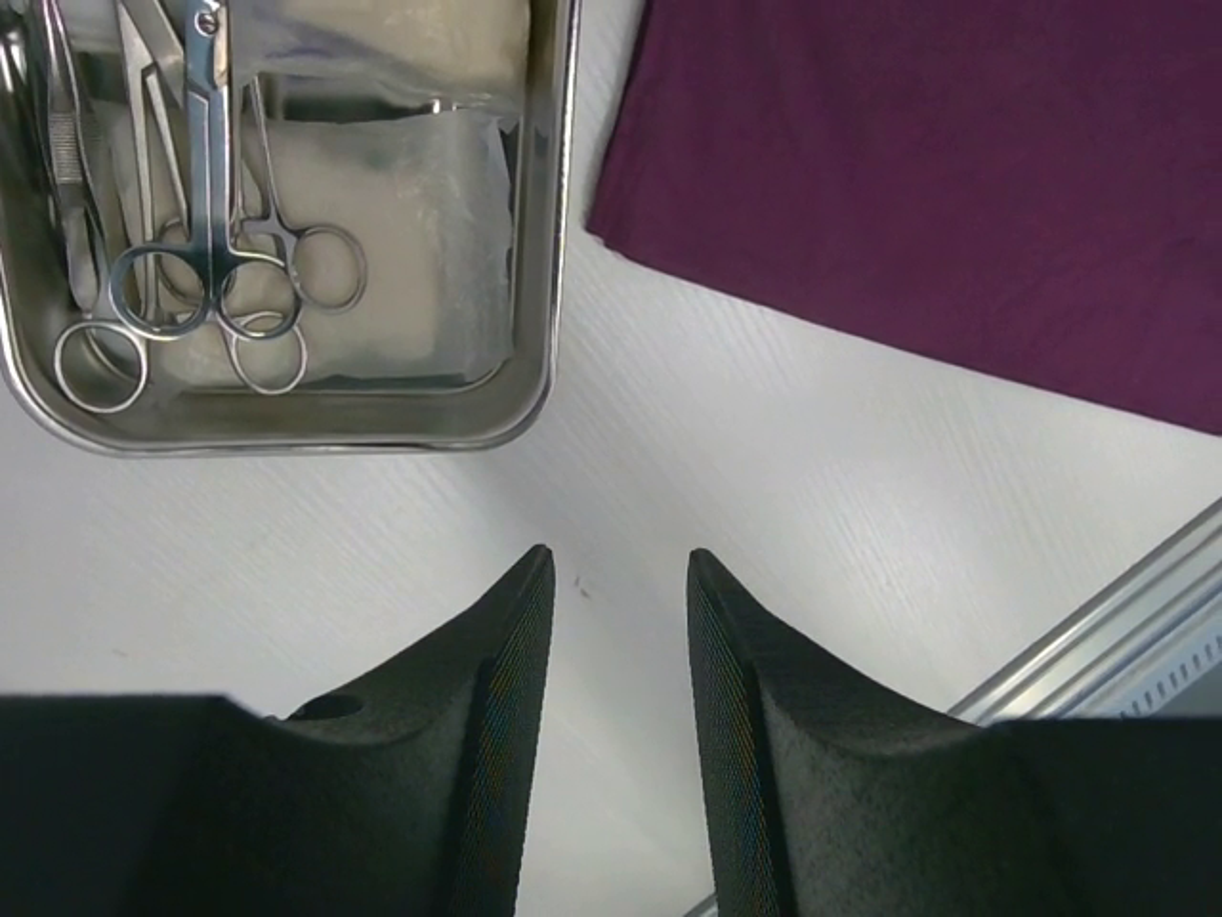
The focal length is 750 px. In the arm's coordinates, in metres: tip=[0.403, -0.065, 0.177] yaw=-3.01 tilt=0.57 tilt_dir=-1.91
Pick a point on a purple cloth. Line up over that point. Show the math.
Purple cloth: pixel (965, 182)
Where the gripper would land: (523, 404)
Offset right in the picture ≈ 0.206 m
Offset up in the picture ≈ 0.075 m
Picture right, in the arm's axes = (cos(yaw), sin(yaw)) = (cos(-3.01), sin(-3.01)) = (-0.991, -0.131)
Picture up, in the arm's axes = (-sin(yaw), cos(yaw)) = (0.131, -0.991)
Move = offset right × picture right + offset up × picture up = 0.206 × (-0.991, -0.131) + 0.075 × (0.131, -0.991) = (-0.194, -0.101) m
Target = tip + move = (0.403, -0.065) + (-0.194, -0.101) = (0.209, -0.166) m
Length of the move = √((-0.194)² + (-0.101)²) = 0.219 m
Lined up before the move (within 0.02 m)? 0.219 ≥ 0.02, so no
